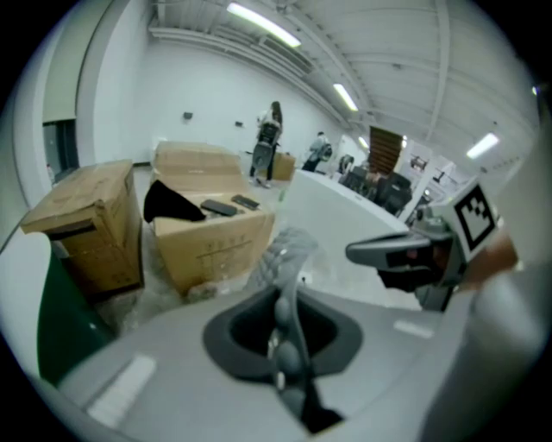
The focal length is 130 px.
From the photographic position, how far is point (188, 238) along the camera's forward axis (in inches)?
16.22

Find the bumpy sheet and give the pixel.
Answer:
(284, 258)

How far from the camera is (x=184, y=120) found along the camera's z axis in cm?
177.9

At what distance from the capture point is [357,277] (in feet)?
3.59

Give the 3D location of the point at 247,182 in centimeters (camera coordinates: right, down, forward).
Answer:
(-19.6, -26.7, 85.2)

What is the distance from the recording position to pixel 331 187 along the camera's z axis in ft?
4.16

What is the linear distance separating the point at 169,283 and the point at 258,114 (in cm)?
347.3

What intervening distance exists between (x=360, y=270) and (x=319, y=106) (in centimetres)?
455.8

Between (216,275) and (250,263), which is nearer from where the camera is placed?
(216,275)

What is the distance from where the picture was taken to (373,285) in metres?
1.00

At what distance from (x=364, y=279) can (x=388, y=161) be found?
4.27 metres

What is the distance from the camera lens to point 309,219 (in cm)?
149.6

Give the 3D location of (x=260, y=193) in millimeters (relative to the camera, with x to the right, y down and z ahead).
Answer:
(-238, -445, 2032)

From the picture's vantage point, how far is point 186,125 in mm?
1859

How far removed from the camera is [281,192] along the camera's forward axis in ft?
6.35

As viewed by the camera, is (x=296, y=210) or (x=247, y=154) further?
(x=247, y=154)

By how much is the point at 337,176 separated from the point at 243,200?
1639 millimetres

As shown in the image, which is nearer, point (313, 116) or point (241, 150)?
point (241, 150)
